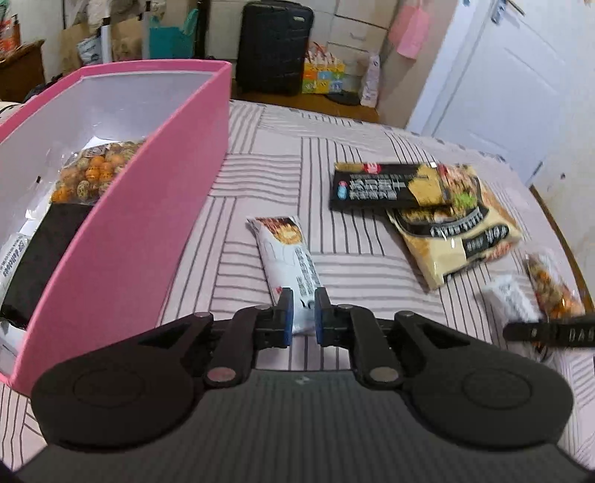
Operator: Which of the two, point (182, 18) or point (482, 333), is further from the camera?
Robot: point (182, 18)
Operator: Estimate the real-world distance between point (266, 111) and point (236, 368). Answer in cm. Number only.
Robot: 40.6
Operator: distance camera point (137, 154)
Answer in cm. Number only.
Robot: 11.5
